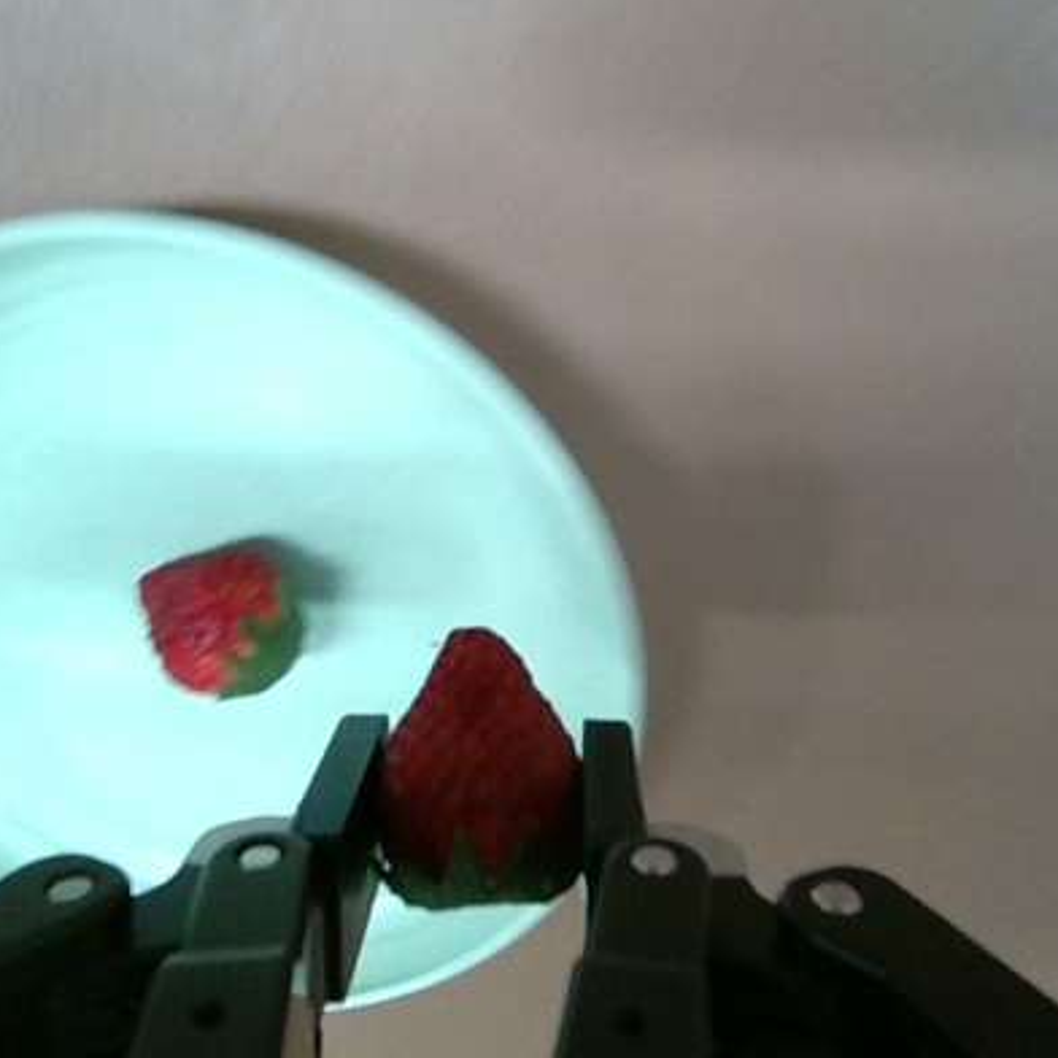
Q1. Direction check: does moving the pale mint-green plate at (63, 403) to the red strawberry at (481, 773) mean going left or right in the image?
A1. right

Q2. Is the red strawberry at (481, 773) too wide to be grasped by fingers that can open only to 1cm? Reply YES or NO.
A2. YES

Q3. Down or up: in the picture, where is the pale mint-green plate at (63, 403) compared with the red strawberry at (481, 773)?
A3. up

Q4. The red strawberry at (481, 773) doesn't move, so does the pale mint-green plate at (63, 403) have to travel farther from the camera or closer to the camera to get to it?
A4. closer

